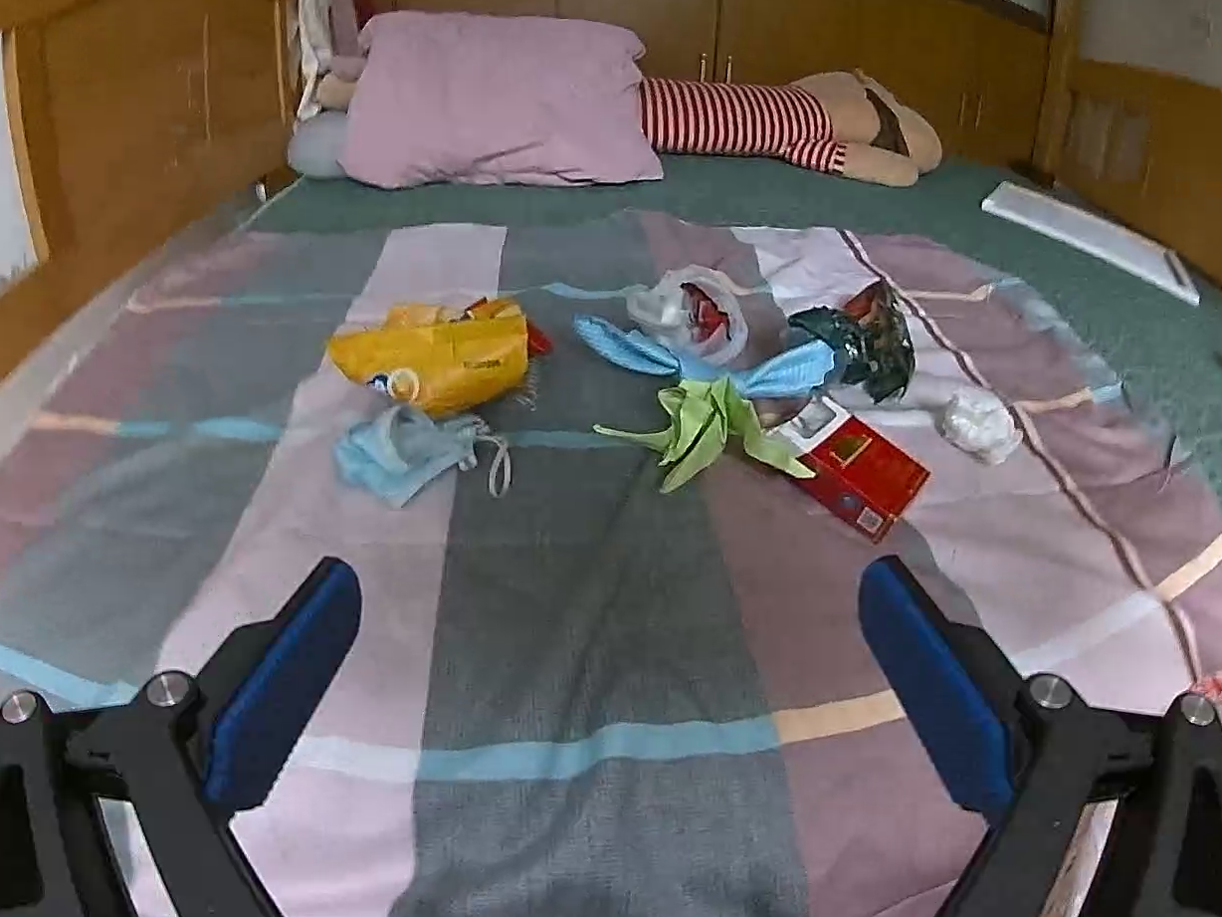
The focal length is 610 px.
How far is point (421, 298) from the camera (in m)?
0.52
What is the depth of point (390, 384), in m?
0.30
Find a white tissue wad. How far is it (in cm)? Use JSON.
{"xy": [982, 425], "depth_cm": 36.1}
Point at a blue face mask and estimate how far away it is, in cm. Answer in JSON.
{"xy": [405, 452], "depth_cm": 31.1}
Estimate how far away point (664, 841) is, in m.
0.17
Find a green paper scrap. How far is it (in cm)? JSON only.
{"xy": [698, 430], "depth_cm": 33.4}
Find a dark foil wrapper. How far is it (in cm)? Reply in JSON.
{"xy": [867, 345], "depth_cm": 42.7}
